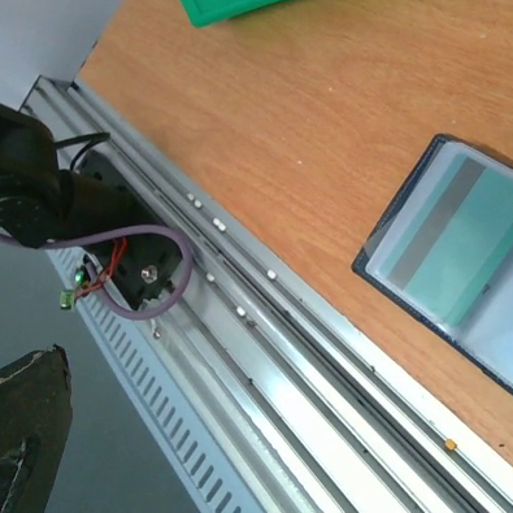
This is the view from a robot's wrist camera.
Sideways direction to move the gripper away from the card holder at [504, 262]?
left
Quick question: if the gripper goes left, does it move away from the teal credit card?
Yep.
